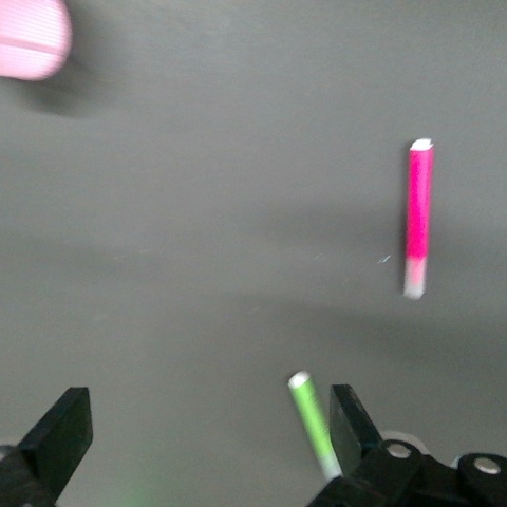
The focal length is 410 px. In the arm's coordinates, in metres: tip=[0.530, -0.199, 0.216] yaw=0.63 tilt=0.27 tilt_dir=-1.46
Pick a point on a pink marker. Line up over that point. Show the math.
Pink marker: at (420, 158)
Going straight down, the gripper lands at: (258, 249)
Offset right in the image ~ 0.131 m
Offset up in the image ~ 0.081 m
Image right, in the arm's axes = (cos(yaw), sin(yaw)) = (cos(0.63), sin(0.63)) = (0.808, 0.589)
Image up, in the arm's axes = (-sin(yaw), cos(yaw)) = (-0.589, 0.808)
Move = offset right * image right + offset up * image up = 0.131 * (0.808, 0.589) + 0.081 * (-0.589, 0.808) = (0.058, 0.143) m
New position = tip + move = (0.530, -0.199) + (0.058, 0.143) = (0.588, -0.056) m
Length of the move = sqrt(0.058**2 + 0.143**2) = 0.154 m
Already lined up (within 0.02 m)? 0.154 >= 0.02, so no
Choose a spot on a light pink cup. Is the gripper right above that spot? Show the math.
Light pink cup: at (17, 39)
Going straight down, the gripper lands at: (258, 249)
Offset right in the image ~ -0.157 m
Offset up in the image ~ 0.168 m
Image right, in the arm's axes = (cos(yaw), sin(yaw)) = (cos(0.63), sin(0.63)) = (0.808, 0.589)
Image up, in the arm's axes = (-sin(yaw), cos(yaw)) = (-0.589, 0.808)
Move = offset right * image right + offset up * image up = -0.157 * (0.808, 0.589) + 0.168 * (-0.589, 0.808) = (-0.226, 0.043) m
New position = tip + move = (0.530, -0.199) + (-0.226, 0.043) = (0.304, -0.156) m
Length of the move = sqrt((-0.226)**2 + 0.043**2) = 0.230 m
Lined up (within 0.02 m)? 0.230 >= 0.02, so no
